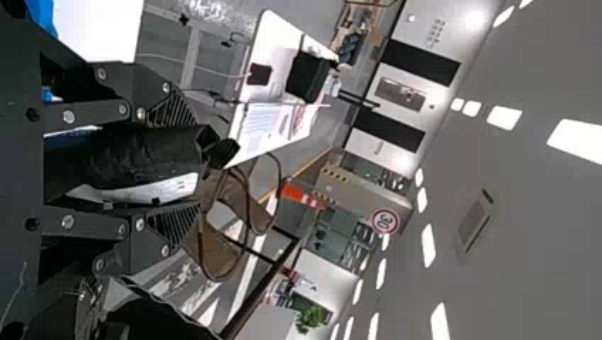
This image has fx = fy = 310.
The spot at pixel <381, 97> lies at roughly 891 centimeters from the camera.
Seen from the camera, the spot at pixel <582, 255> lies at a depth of 204 centimeters.
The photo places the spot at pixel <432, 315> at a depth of 386 centimeters.
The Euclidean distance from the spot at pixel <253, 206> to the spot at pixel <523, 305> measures 223 centimeters.
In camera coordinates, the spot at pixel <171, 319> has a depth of 143 centimeters.
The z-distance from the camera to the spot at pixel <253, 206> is 210 centimeters.
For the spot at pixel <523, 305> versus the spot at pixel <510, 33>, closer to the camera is the spot at pixel <523, 305>.
